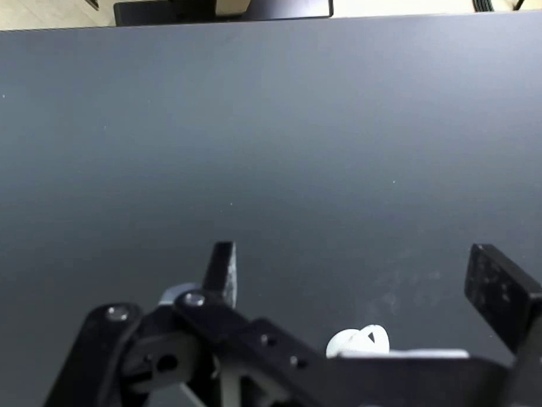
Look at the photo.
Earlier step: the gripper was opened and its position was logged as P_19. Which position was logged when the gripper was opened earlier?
The position logged when the gripper was opened was P_19.
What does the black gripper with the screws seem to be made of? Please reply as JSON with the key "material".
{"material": "metal"}
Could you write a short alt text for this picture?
A black robot gripper hovers over a dark tabletop with a white object partly hidden behind it.
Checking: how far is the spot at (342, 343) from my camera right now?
23.7 inches
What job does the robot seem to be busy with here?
Possibly reaching for a white object
